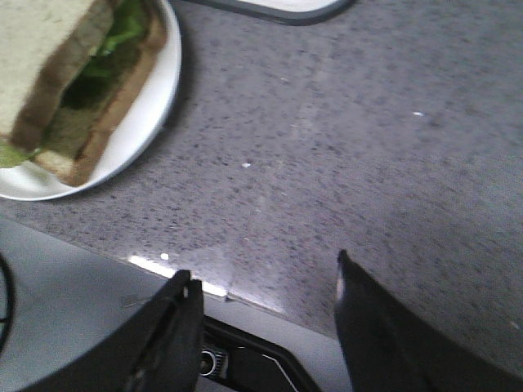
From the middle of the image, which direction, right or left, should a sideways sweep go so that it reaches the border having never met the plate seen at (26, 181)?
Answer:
Right
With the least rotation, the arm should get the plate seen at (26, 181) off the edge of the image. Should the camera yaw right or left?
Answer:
Right
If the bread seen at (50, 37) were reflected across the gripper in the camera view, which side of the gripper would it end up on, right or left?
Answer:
Right
